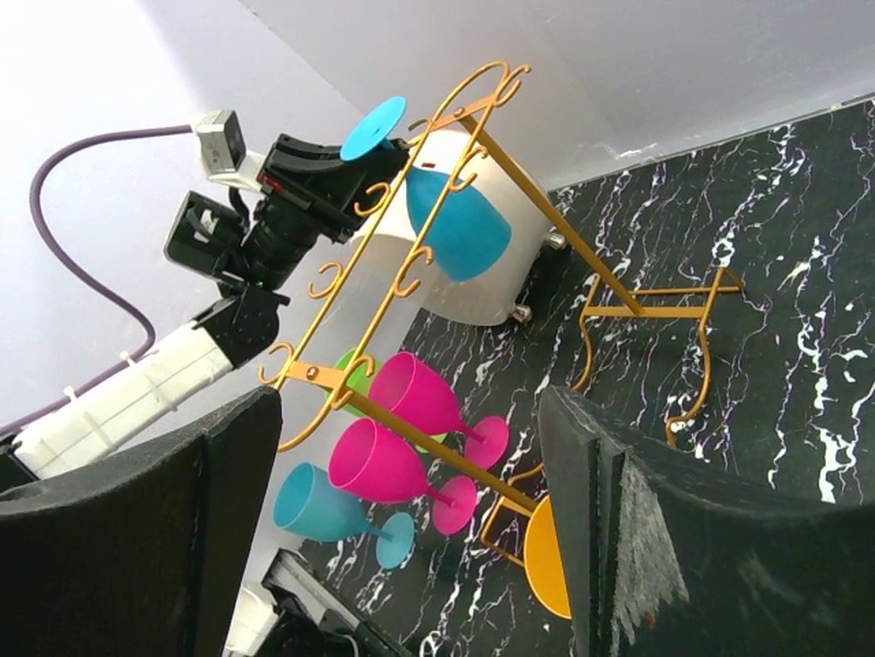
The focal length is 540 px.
**Question:** fingertips to the rack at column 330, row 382 under 100 millimeters?
**Answer:** no

